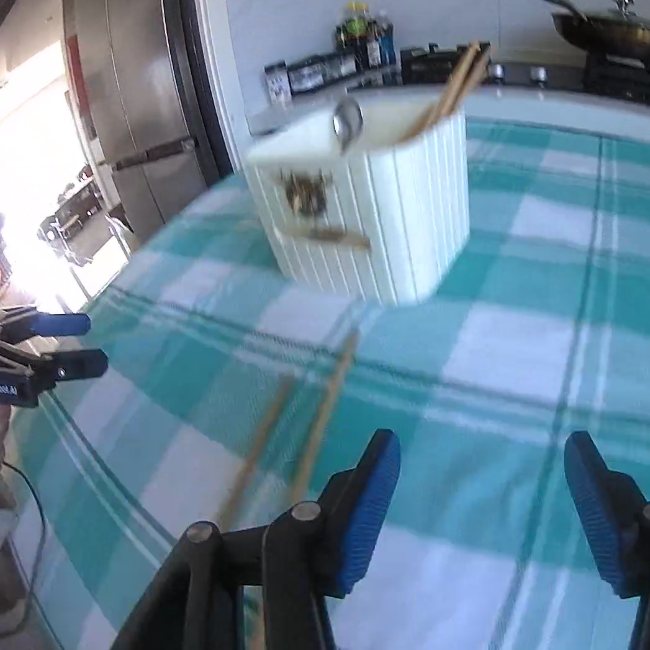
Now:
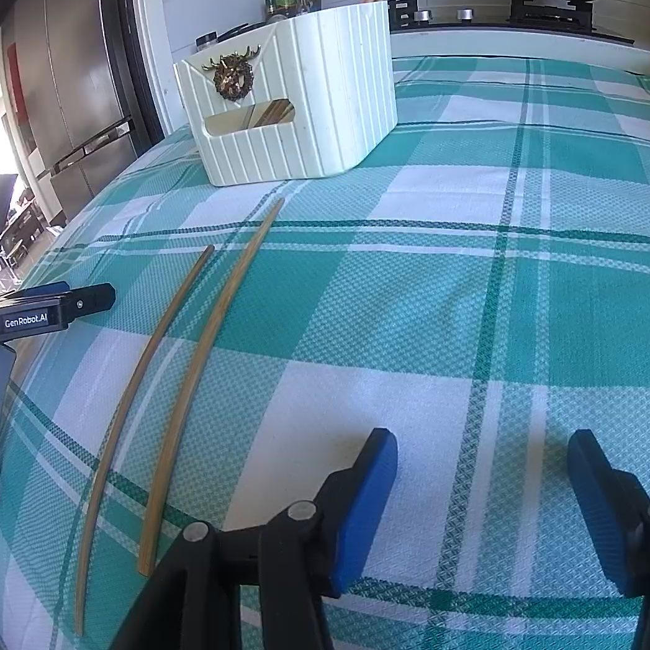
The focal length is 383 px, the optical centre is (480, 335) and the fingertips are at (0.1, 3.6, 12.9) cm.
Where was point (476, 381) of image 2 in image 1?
[519, 564]
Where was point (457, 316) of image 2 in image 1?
[513, 503]
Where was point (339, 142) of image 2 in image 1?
[414, 276]
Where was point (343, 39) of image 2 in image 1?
[420, 176]
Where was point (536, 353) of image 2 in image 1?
[568, 543]
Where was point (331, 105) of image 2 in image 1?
[407, 242]
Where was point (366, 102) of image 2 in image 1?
[441, 229]
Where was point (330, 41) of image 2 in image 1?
[407, 181]
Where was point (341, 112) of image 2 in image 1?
[416, 248]
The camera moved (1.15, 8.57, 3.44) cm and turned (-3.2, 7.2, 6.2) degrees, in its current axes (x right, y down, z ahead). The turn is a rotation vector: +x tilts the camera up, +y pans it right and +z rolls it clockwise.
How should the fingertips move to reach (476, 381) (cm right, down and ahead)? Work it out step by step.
Match in image 1: (519, 564)
Lens distortion: too large to triangulate
Depth ≈ 14.0 cm
Right of the camera = (x - centre x) · depth / focal length = (476 - 480) · 14.0 / 383 = -0.1 cm
Down from the camera = (y - centre y) · depth / focal length = (381 - 335) · 14.0 / 383 = 1.7 cm
From the fingertips = (right, down, depth) - fingertips = (-0.1, 1.7, 14.0) - (0.1, 3.6, 12.9) = (-0.2, -1.9, 1.1) cm
Between the fingers? no
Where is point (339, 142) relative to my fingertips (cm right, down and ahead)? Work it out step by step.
Match in image 1: (414, 276)
Lens distortion: too large to triangulate
Depth ≈ 23.3 cm
Right of the camera ≈ -10.0 cm
Down from the camera ≈ -13.7 cm
From the fingertips = (right, down, depth) - fingertips = (-10.0, -13.7, 23.3) - (0.1, 3.6, 12.9) = (-10.1, -17.3, 10.4) cm
Between the fingers? no
